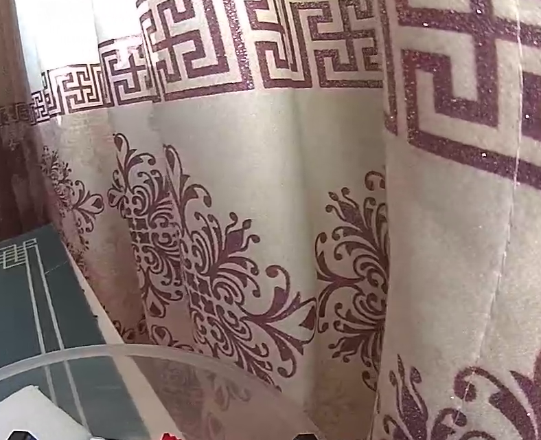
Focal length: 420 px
| the surface at (290, 49) ↔ the surface at (384, 407) distance (meters) | 0.131 |
| the surface at (101, 174) or the surface at (290, 49) farther away | surface at (101, 174) |
| 3D dist the surface at (101, 174) to the surface at (438, 359) (meters) | 0.379 |
| closer to camera (the surface at (90, 309) vs the surface at (438, 359)) | surface at (438, 359) |
| farther from camera (the surface at (281, 23) vs the surface at (384, 407)) | surface at (281, 23) |
